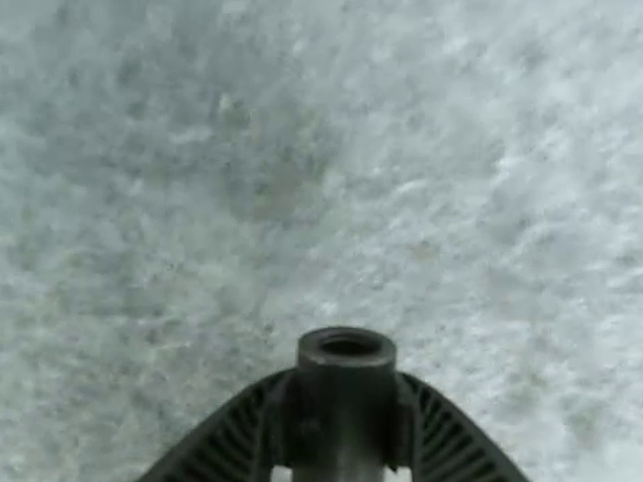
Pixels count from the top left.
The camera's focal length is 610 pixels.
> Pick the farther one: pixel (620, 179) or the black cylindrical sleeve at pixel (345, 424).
Pixel (620, 179).
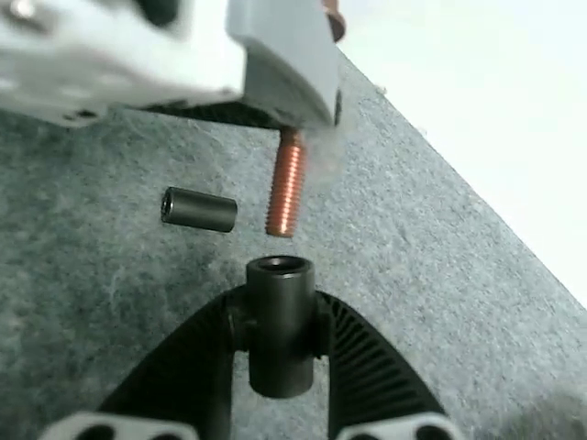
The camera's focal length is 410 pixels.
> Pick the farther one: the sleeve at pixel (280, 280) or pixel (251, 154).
Pixel (251, 154).
